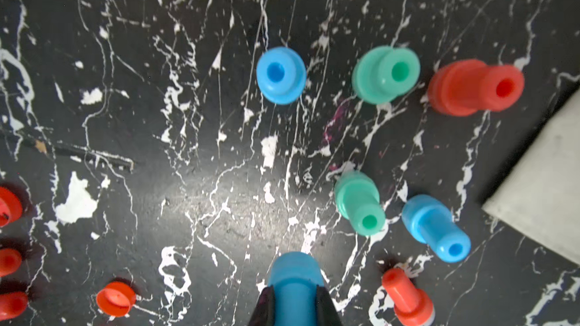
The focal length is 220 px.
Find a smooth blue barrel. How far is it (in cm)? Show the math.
Location: (426, 216)
Edges: (424, 243), (451, 213)
Span in the image = sqrt((451 - 424)^2 + (243 - 213)^2) = 40 px
Actual span: about 2.4 cm
Distance from the camera = focal length * actual span / span in the image = 220 * 2.4 / 40 = 13.2 cm
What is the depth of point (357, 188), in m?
0.13
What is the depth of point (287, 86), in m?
0.10
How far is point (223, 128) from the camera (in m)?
0.14
